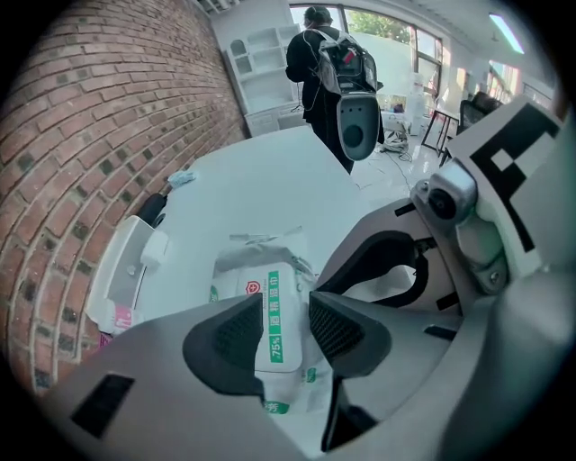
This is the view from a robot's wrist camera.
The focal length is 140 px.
between the surface at (298, 181) and the surface at (230, 288) which is further from camera
It's the surface at (298, 181).
Looking at this photo, what's the depth of the surface at (311, 186), in centimetres? No need to be exact.
26 centimeters, roughly.
the surface at (215, 143) vs the surface at (299, 258), which is further away
The surface at (215, 143) is deeper.
